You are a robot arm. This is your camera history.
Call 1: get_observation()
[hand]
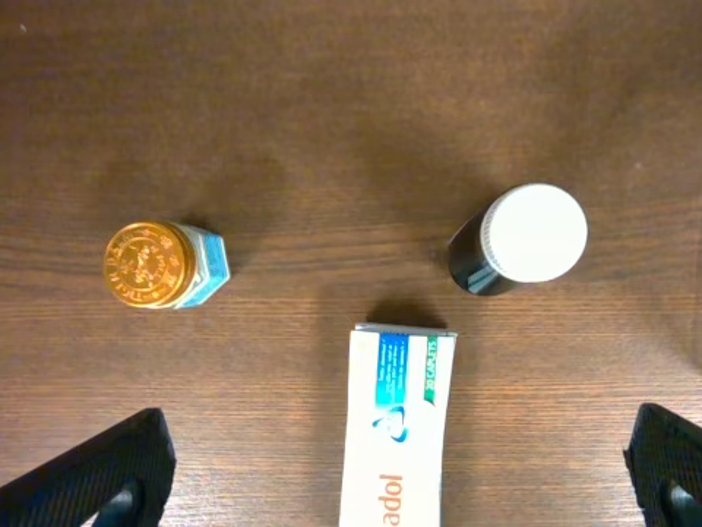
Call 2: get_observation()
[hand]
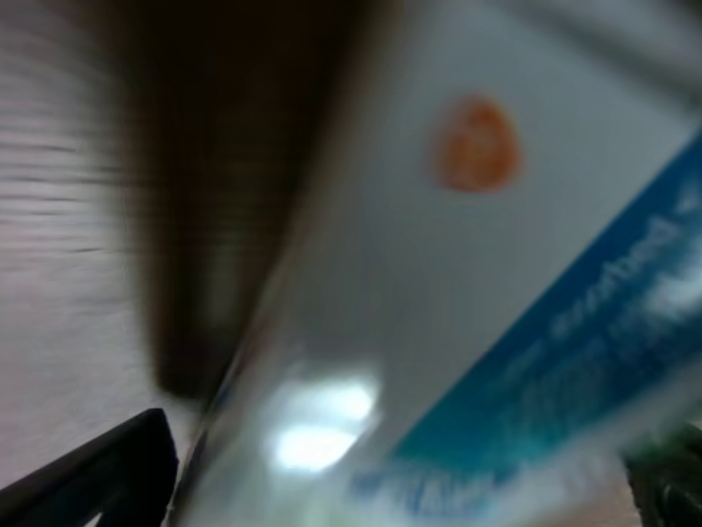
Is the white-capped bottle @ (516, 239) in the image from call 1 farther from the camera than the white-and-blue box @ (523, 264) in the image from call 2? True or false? True.
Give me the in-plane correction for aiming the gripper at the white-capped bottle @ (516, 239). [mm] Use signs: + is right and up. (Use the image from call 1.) [+34, +17]
